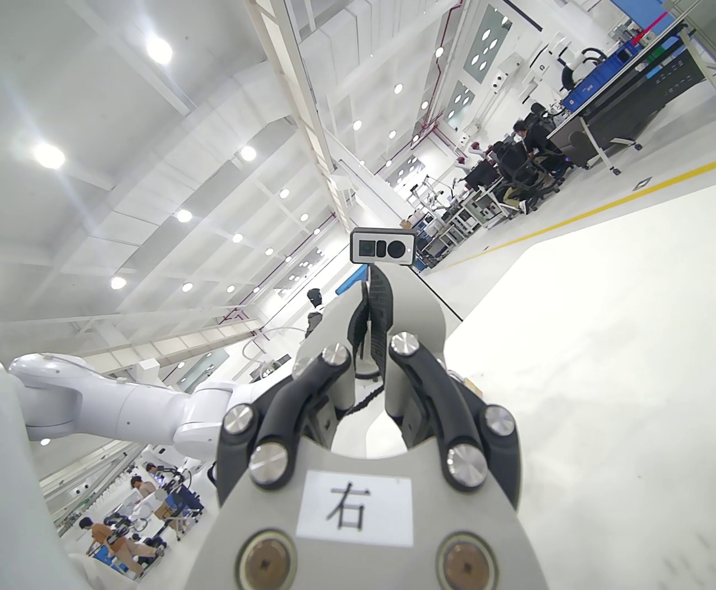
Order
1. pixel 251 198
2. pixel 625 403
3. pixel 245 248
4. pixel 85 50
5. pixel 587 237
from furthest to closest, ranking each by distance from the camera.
pixel 245 248
pixel 251 198
pixel 85 50
pixel 587 237
pixel 625 403

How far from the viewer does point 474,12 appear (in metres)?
4.513

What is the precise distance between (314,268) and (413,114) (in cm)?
421.9

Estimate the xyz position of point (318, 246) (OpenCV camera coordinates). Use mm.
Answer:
(-949, -859, 6711)

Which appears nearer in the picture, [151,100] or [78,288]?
[151,100]

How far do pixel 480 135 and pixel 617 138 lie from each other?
3.921 meters

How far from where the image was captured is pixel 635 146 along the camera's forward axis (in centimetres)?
240.4

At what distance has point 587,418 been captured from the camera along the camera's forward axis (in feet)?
0.692

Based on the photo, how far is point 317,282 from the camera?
6.458m

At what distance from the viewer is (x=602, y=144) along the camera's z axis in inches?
101.62

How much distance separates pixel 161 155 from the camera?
9.913 feet

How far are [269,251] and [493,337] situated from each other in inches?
252.95

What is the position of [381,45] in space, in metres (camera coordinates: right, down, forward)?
(0.370, -3.531, 3.868)

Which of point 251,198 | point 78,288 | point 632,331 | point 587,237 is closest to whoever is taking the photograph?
point 632,331

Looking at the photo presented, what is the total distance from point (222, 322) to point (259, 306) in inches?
39.36

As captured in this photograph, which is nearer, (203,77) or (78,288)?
(203,77)

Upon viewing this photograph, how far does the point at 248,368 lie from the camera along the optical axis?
6101 mm

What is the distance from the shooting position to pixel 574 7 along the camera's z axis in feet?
12.060

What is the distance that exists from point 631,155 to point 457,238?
138.77 inches

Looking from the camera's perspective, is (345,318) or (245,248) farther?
(245,248)

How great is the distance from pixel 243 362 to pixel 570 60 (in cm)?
756.5

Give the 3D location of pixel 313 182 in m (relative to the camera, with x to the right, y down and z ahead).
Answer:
(-0.931, -2.123, 5.774)

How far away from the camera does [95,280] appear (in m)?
3.613
